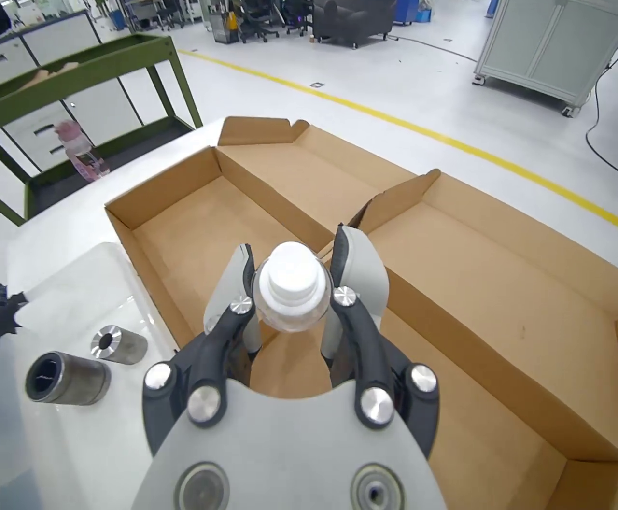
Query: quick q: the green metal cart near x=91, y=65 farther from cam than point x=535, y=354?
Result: yes
